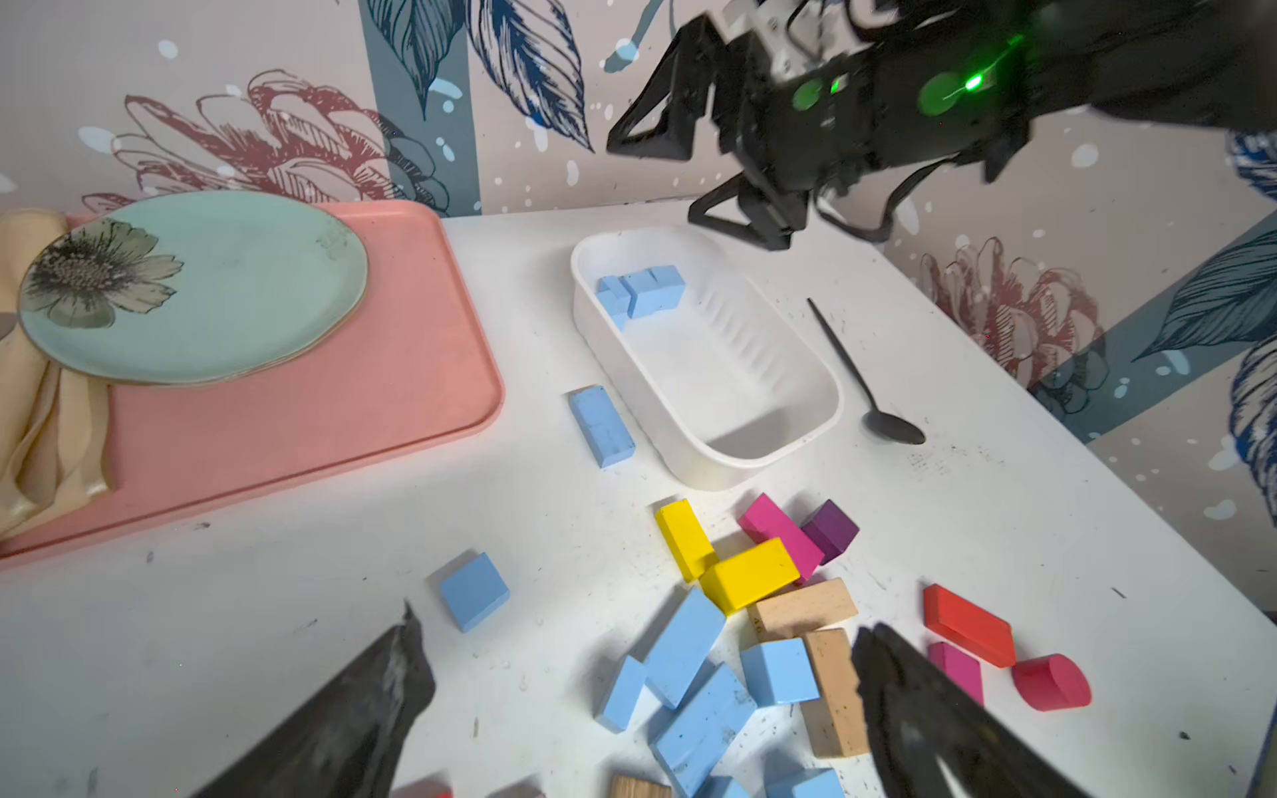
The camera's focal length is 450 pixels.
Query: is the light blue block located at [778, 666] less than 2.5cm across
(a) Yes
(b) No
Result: (b) No
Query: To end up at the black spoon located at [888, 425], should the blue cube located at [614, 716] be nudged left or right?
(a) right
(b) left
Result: (a) right
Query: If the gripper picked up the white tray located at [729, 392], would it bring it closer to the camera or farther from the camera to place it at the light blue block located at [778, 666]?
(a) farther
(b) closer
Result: (b) closer
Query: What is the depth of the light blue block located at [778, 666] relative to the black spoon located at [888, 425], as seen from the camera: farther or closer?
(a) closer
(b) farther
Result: (a) closer
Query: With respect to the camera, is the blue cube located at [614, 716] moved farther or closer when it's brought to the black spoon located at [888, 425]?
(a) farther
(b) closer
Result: (a) farther
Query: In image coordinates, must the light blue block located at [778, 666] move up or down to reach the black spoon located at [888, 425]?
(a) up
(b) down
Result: (a) up
